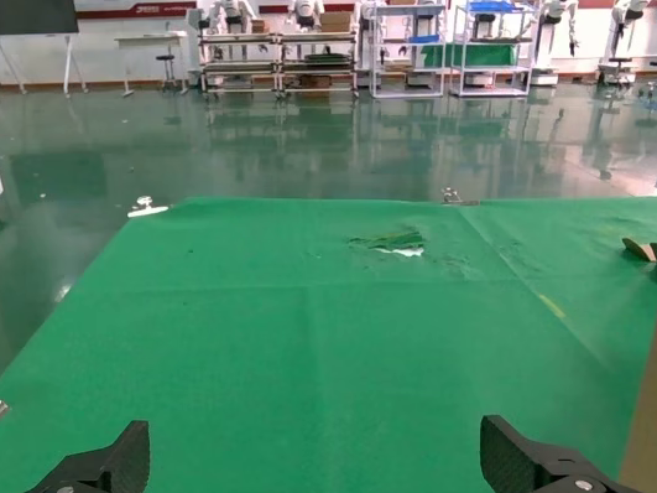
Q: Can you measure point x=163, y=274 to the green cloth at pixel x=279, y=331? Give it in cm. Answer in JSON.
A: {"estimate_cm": 19.7}
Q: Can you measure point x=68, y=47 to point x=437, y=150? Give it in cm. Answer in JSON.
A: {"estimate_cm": 459.9}
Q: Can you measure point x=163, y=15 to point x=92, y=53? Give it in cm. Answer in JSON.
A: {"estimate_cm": 101.1}
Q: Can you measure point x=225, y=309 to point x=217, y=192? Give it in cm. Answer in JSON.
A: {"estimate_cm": 262.2}
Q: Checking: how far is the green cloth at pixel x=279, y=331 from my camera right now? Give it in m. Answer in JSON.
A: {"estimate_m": 0.506}
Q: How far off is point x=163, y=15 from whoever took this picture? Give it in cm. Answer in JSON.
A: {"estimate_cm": 545.5}
